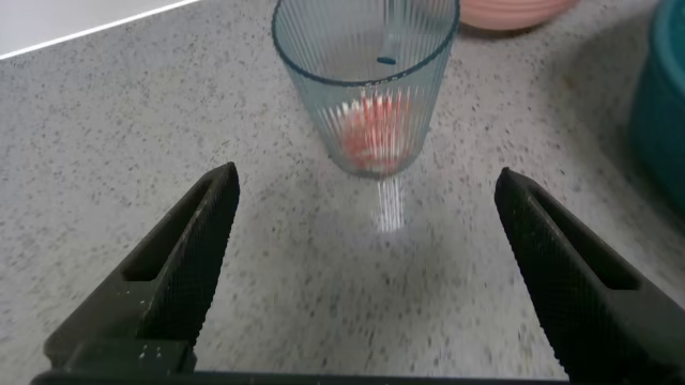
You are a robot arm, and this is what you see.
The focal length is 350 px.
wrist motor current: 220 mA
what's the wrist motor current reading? The wrist motor current is 220 mA.
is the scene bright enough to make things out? Yes, it's lit well enough to see the objects and the surface clearly.
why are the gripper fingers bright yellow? They aren't yellow, the gripper fingers are black.
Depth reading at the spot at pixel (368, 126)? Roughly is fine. about 0.17 m
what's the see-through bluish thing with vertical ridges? It's a translucent ribbed cup.
